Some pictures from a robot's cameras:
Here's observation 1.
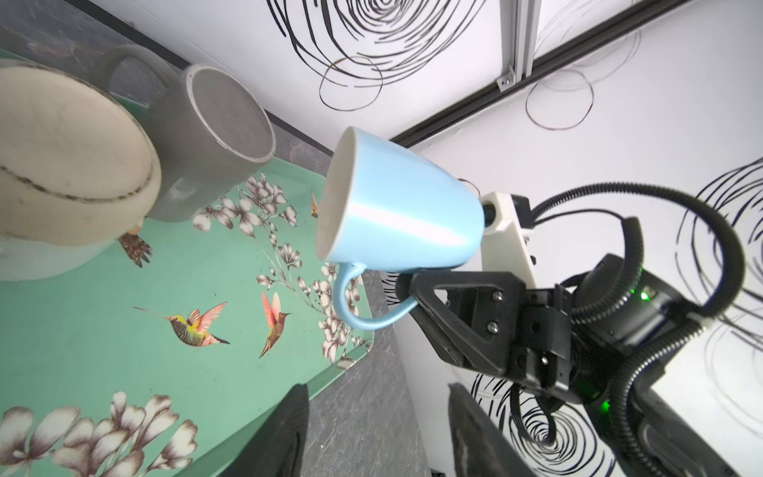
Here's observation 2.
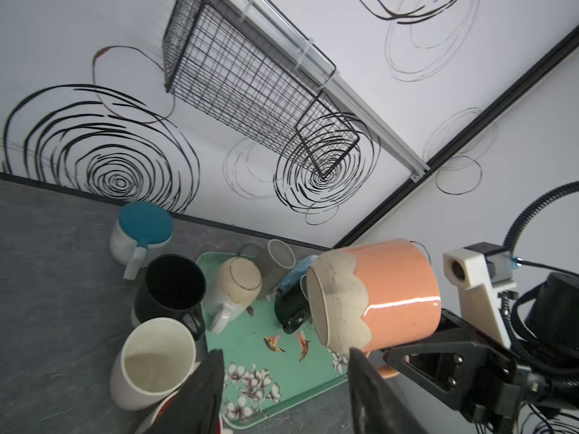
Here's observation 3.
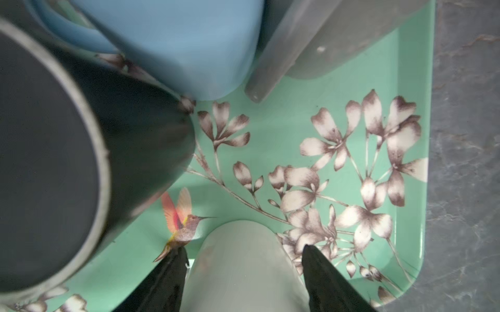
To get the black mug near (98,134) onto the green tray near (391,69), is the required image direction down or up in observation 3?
up
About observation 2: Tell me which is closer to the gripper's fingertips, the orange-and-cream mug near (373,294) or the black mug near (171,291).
the orange-and-cream mug
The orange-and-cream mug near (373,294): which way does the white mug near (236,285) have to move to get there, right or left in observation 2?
right
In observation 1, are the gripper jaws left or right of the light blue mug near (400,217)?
left
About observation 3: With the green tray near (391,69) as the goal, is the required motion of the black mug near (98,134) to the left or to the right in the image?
right
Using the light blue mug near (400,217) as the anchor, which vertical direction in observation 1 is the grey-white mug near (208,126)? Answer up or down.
up
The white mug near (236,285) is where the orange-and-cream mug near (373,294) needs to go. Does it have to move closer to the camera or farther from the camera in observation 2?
farther
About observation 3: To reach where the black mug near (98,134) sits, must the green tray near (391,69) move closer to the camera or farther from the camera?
closer
